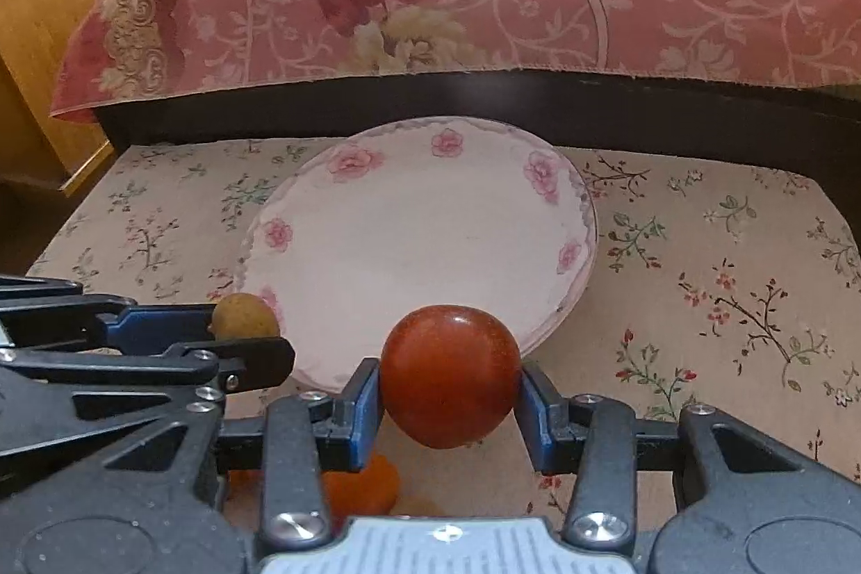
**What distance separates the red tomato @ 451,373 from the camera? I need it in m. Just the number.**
0.123

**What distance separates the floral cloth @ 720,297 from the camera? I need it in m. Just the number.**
0.228

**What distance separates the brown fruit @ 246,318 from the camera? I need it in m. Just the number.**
0.180

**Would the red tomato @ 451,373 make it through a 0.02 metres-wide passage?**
no

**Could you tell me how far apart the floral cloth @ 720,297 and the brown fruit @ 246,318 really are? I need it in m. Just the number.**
0.213

